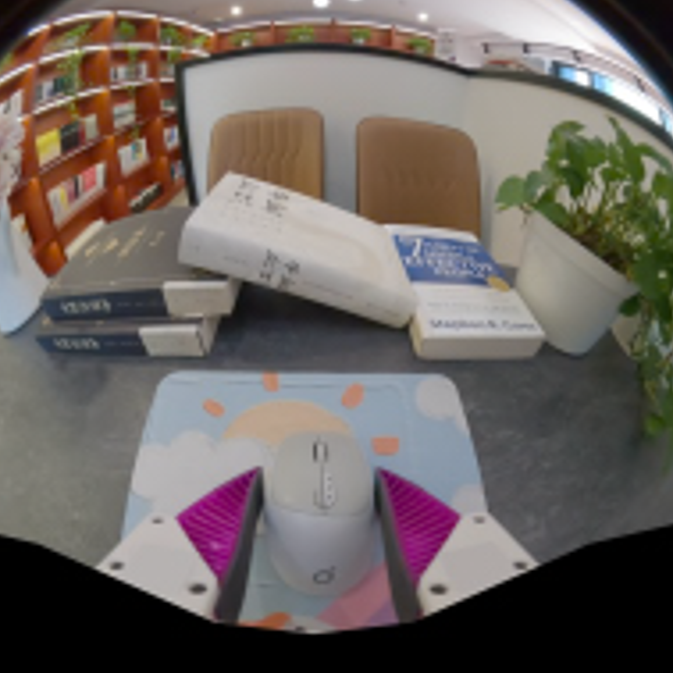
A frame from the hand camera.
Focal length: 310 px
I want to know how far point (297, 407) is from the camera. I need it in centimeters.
23

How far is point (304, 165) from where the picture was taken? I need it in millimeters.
961

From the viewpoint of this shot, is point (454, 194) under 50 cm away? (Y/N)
N

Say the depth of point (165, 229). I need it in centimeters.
30

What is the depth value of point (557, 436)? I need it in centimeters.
22

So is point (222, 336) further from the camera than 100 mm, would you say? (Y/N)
Y

